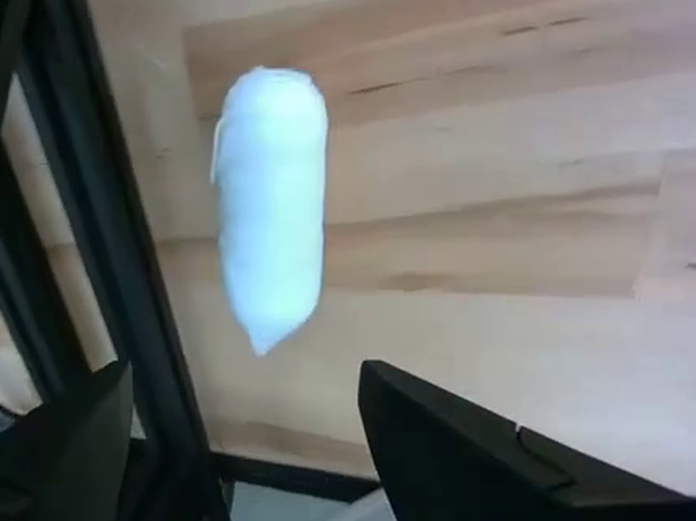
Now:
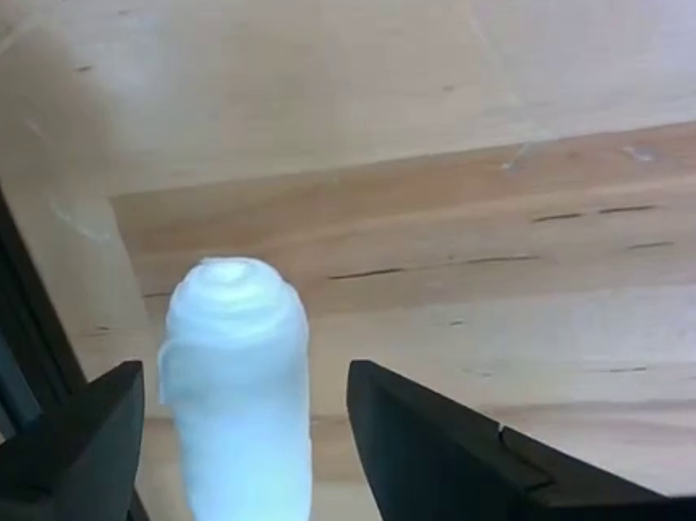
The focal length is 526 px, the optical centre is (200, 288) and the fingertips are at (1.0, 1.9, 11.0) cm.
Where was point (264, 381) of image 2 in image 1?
[291, 149]
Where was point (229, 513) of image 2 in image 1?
[257, 275]
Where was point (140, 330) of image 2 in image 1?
[191, 151]
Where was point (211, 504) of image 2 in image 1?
[243, 265]
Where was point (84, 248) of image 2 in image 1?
[155, 76]
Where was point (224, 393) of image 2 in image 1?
[262, 163]
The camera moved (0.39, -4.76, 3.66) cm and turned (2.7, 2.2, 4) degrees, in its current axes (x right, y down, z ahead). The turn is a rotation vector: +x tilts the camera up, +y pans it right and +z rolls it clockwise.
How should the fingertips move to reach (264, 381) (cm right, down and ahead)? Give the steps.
Match in image 1: (291, 149)
Lens distortion: small
Corrected for the turn = (291, 149) rotated by (-2.7, -2.2, -4) degrees = (261, 171)
Parallax in y = 171 − 381 = -210 px
Pixels from centre = 171 − 288 = -117 px
Depth = (focal length × move down − pixels from centre × move ahead) / parallax = (526 × (-4.76) − (-117) × 3.66) / (-210) = (-2503.76 − (-428.22)) / (-210) = -2075.54 / (-210) = 9.9 cm
Right of the camera = (x − centre x) × depth / focal length = (264 − 200) × 9.9 / 526 = 1.2 cm
Down from the camera = (y − centre y) × depth / focal length = (381 − 288) × 9.9 / 526 = 1.8 cm
Offset = (right, down, depth) − fingertips = (1.2, 1.8, 9.9) − (1.0, 1.9, 11.0) = (0.2, -0.1, -1.1) cm
Between the fingers? yes
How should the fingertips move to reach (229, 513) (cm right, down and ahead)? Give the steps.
Match in image 1: (257, 275)
Lens distortion: small
Corrected for the turn = (257, 275) rotated by (-2.7, -2.2, -4) degrees = (236, 297)
Parallax in y = 297 − 513 = -216 px
Pixels from centre = 297 − 288 = 9 px
Depth = (focal length × move down − pixels from centre × move ahead) / parallax = (526 × (-4.76) − 9 × 3.66) / (-216) = (-2503.76 − 32.94) / (-216) = -2536.7 / (-216) = 11.7 cm
Right of the camera = (x − centre x) × depth / focal length = (229 − 200) × 11.7 / 526 = 0.6 cm
Down from the camera = (y − centre y) × depth / focal length = (513 − 288) × 11.7 / 526 = 5.0 cm
Offset = (right, down, depth) − fingertips = (0.6, 5.0, 11.7) − (1.0, 1.9, 11.0) = (-0.4, 3.1, 0.7) cm
Between the fingers? no
